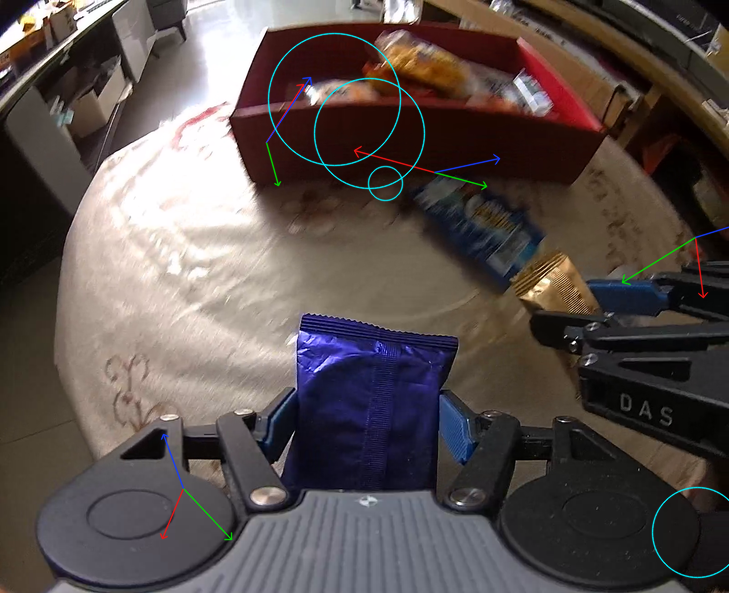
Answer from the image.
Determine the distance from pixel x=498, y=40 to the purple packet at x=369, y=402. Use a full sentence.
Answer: The Euclidean distance from pixel x=498, y=40 to the purple packet at x=369, y=402 measures 38.3 cm.
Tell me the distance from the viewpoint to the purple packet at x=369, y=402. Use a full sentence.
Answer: The camera is separated from the purple packet at x=369, y=402 by 14.0 cm.
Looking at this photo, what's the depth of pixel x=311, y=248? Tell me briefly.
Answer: Pixel x=311, y=248 has a depth from the camera of 21.3 cm.
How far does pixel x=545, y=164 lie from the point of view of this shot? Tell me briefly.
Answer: The scene depth at pixel x=545, y=164 is 22.6 cm.
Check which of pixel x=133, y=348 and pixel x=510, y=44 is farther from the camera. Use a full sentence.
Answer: Of pixel x=133, y=348 and pixel x=510, y=44, the more distant from the viewpoint is pixel x=510, y=44.
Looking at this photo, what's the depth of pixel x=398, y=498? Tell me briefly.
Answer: From the lens, pixel x=398, y=498 is about 6.1 cm away.
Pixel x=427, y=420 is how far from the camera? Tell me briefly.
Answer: Along the camera's viewing axis, pixel x=427, y=420 is 13.9 cm out.
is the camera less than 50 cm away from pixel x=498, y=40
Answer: Yes
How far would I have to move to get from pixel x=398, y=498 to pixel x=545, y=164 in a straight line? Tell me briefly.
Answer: From pixel x=398, y=498 to pixel x=545, y=164 it is 26.7 cm.
